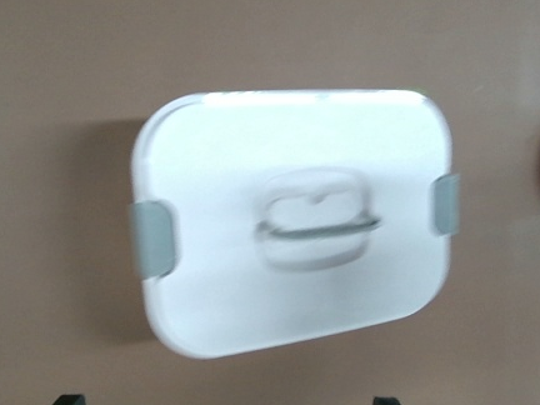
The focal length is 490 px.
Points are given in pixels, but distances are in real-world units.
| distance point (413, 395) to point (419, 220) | 35.5 centimeters. |
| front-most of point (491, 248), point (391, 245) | Point (391, 245). |
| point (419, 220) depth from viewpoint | 51.1 centimeters. |
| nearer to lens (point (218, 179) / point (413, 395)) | Point (218, 179). |
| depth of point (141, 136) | 40.4 centimeters. |
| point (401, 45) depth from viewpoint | 66.2 centimeters. |
